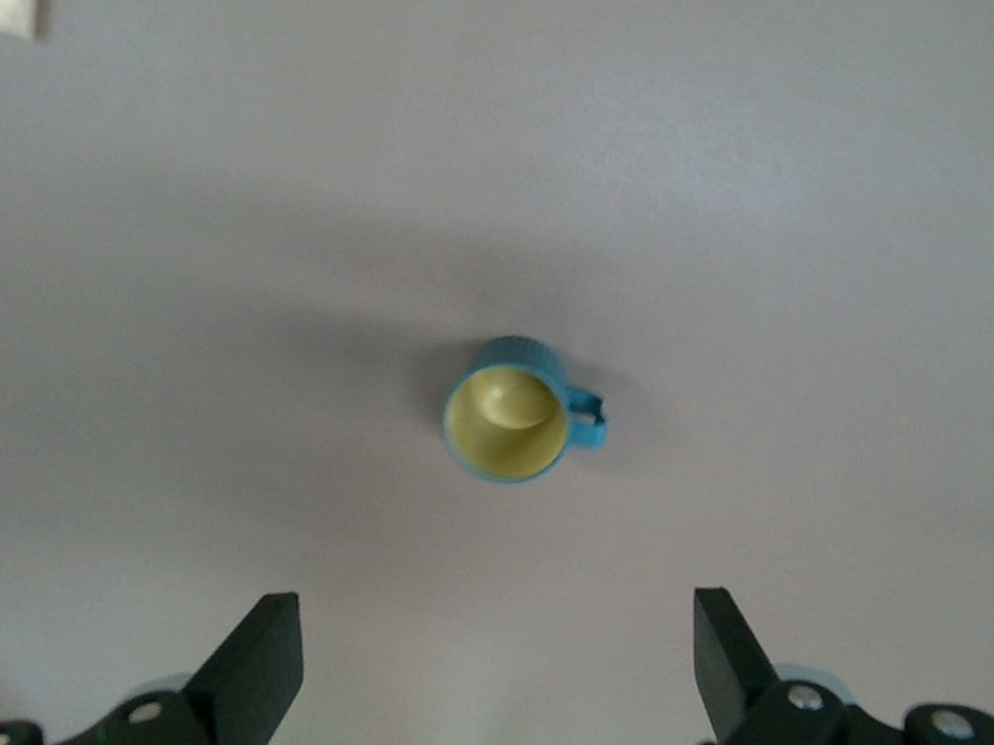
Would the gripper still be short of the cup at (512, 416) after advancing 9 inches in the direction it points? yes
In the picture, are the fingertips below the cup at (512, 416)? yes
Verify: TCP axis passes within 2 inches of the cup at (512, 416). yes
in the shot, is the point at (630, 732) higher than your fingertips no
